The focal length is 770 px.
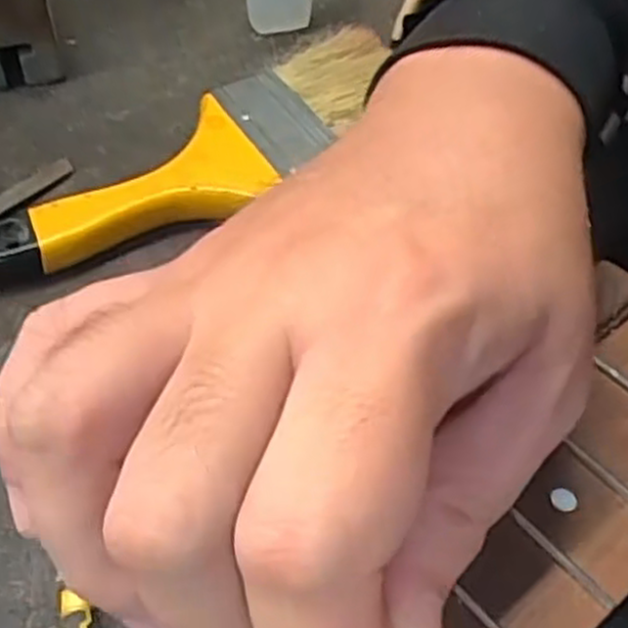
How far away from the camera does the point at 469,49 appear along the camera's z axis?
0.696 ft

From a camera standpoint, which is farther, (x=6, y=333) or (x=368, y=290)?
(x=6, y=333)

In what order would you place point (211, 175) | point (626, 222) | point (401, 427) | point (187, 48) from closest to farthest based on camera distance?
1. point (401, 427)
2. point (211, 175)
3. point (626, 222)
4. point (187, 48)

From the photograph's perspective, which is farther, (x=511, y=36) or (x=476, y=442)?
(x=511, y=36)

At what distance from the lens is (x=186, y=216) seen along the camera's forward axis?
1.082 ft

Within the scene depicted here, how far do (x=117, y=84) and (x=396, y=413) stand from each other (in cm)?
32.4

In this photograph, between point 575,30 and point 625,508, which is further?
point 575,30

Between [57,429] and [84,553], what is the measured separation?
0.92 inches

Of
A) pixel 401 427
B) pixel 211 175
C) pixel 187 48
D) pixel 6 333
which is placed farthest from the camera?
pixel 187 48

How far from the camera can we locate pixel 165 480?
0.117 metres

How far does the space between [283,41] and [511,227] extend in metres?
0.312

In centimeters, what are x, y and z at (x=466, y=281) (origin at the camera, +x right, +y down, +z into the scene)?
(2.7, -0.6, 14.0)

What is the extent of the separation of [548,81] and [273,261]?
0.334 feet

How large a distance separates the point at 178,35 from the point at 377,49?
11.6cm

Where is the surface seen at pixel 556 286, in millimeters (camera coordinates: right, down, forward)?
(48, -5, 158)

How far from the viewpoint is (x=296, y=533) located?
11.1cm

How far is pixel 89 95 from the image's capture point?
39.4 cm

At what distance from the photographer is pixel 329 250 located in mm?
145

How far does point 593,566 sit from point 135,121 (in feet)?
0.985

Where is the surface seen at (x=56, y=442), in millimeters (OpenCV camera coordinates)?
(-45, 22, 131)

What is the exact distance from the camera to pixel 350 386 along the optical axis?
0.405ft

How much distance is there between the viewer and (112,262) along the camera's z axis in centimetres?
32.3

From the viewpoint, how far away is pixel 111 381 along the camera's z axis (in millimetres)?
136
